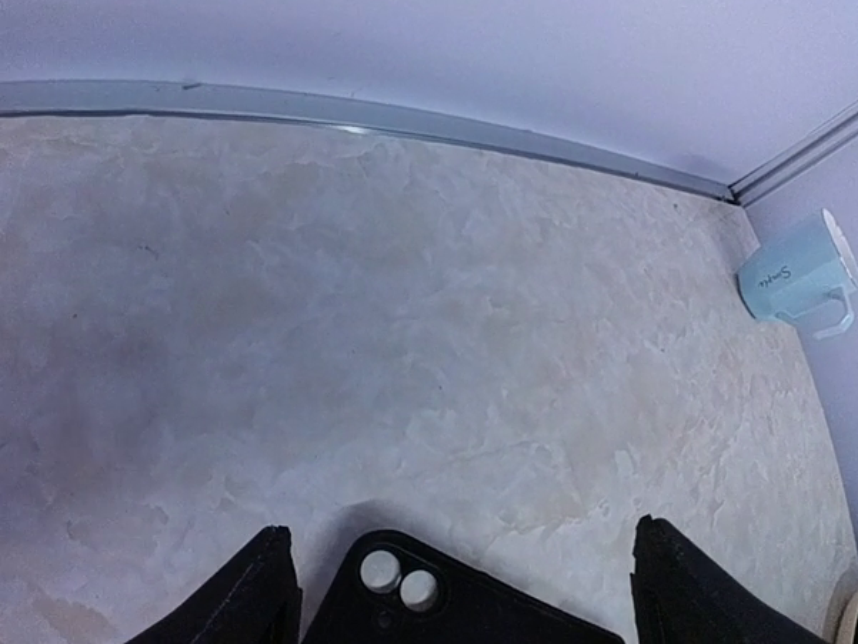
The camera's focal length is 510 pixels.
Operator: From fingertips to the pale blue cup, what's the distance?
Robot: Approximately 0.417m
